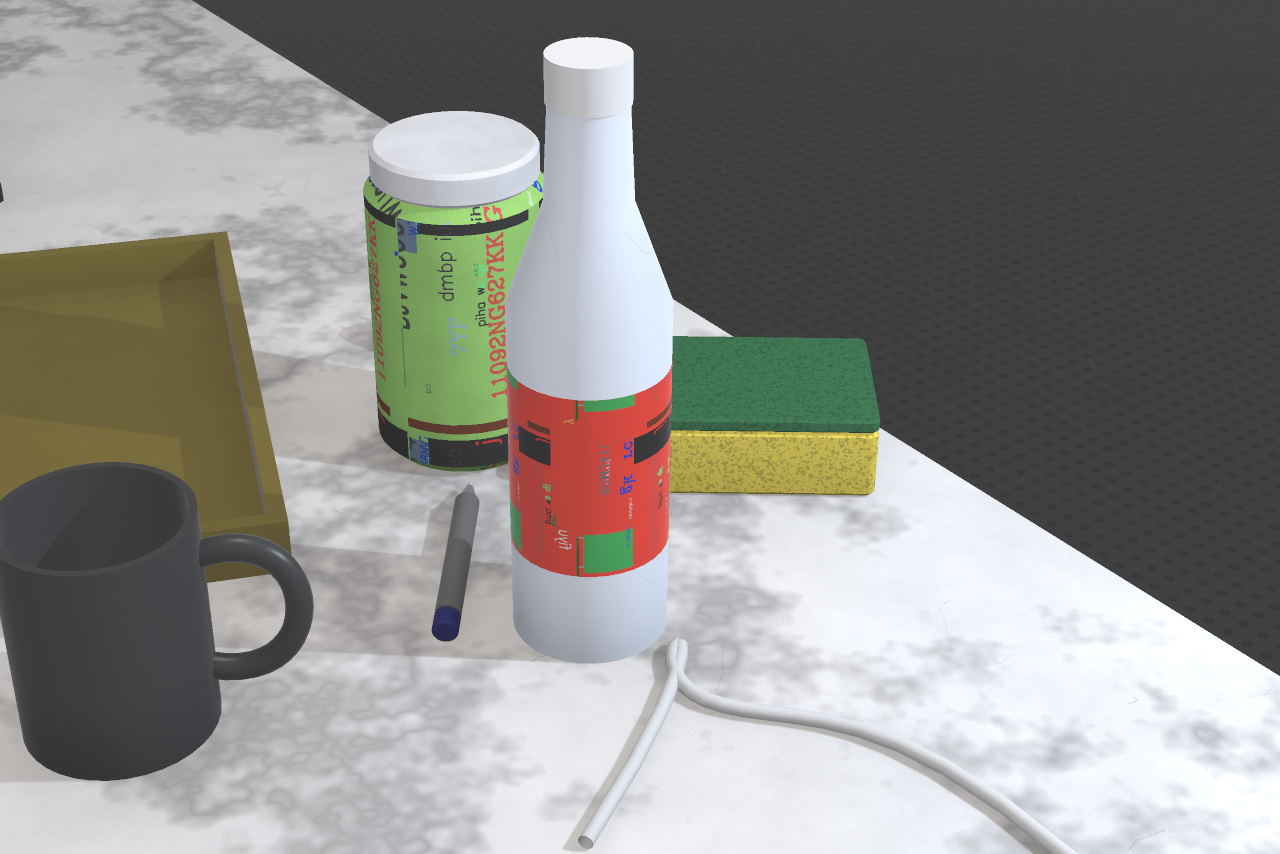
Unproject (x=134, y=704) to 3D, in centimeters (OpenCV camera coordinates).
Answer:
(-17.3, 9.5, 68.6)

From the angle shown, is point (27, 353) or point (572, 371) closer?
point (572, 371)

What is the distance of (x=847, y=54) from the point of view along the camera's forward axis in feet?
9.952

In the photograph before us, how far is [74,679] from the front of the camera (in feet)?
2.220

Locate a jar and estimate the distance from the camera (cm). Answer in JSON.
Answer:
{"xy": [446, 279], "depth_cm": 82.0}

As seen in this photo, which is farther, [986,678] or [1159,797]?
[986,678]

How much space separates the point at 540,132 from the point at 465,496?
197.1 cm

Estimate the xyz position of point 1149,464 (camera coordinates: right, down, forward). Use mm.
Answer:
(516, 38, 2033)

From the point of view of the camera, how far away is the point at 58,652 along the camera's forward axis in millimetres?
672

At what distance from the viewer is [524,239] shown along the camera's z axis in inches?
32.55

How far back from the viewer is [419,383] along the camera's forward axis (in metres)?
0.849

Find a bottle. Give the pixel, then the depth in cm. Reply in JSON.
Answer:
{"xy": [589, 380], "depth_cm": 69.6}

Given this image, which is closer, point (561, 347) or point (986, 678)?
point (561, 347)

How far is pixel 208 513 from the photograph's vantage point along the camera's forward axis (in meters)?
0.839

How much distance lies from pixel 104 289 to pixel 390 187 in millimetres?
264

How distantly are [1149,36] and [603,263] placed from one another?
8.591ft

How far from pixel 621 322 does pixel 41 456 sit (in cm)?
32.0

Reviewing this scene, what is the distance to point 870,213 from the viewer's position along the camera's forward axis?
8.348 feet

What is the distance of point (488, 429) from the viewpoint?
2.821ft
